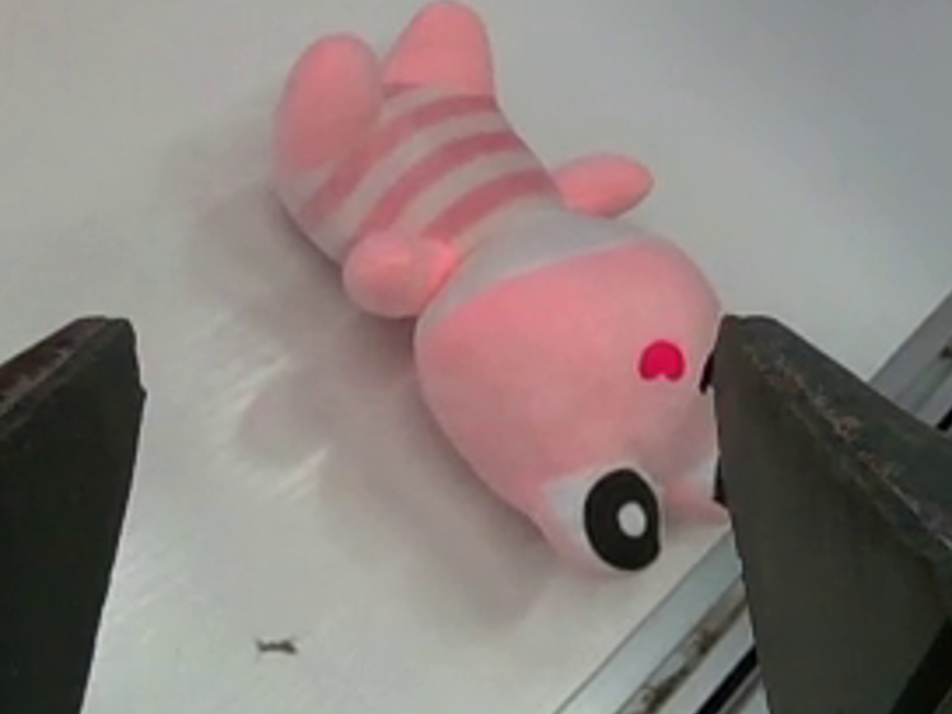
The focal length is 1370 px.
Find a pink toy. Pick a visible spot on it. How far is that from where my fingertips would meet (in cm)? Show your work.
Where the fingertips would meet: at (424, 340), depth ~ 14.9 cm
Pink toy: at (565, 327), depth ~ 39.6 cm
Forward = object depth - fingertip depth = 39.6 - 14.9 = 24.7 cm
Right of the fingertips ~ 3.1 cm
Down from the fingertips ~ 2.3 cm
Total distance = sqrt(forward**2 + right**2 + down**2) = sqrt(24.7**2 + 3.1**2 + 2.3**2) = 25.0 cm
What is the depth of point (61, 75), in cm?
47.4
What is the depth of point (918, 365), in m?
0.565
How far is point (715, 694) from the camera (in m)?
0.449
